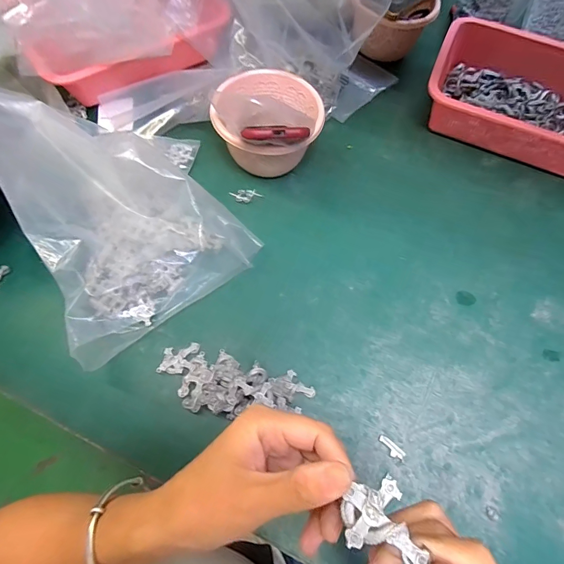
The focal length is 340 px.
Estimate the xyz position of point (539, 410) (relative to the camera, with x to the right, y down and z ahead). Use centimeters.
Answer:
(30.1, 15.1, 40.3)

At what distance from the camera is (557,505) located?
0.36 metres

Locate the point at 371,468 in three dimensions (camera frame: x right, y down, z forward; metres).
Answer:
(0.096, 0.200, 0.370)

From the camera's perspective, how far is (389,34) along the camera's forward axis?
58.4 cm

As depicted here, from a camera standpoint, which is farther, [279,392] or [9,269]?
[9,269]

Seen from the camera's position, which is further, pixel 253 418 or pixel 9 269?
pixel 9 269

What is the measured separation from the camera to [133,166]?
355 mm

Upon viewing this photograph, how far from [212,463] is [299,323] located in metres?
0.25

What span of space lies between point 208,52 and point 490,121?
0.47 m

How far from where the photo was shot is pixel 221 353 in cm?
40.3

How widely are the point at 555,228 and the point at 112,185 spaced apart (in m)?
0.61

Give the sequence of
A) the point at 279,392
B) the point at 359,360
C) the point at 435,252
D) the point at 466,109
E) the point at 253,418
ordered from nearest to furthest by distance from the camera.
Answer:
the point at 253,418, the point at 279,392, the point at 359,360, the point at 435,252, the point at 466,109

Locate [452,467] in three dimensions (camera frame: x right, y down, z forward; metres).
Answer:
(0.185, 0.201, 0.374)

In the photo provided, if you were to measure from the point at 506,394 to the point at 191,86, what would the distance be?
0.60 meters

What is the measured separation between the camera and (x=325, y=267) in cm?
46.7

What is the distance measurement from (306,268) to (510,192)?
349 millimetres

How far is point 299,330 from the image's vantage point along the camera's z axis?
42.7cm

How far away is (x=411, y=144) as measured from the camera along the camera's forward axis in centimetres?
57.0

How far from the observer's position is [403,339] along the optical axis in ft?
1.41

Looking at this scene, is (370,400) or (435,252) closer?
(370,400)

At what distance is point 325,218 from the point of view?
19.65 inches

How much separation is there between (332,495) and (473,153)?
1.948 ft

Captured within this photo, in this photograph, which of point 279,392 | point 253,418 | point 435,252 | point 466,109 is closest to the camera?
point 253,418
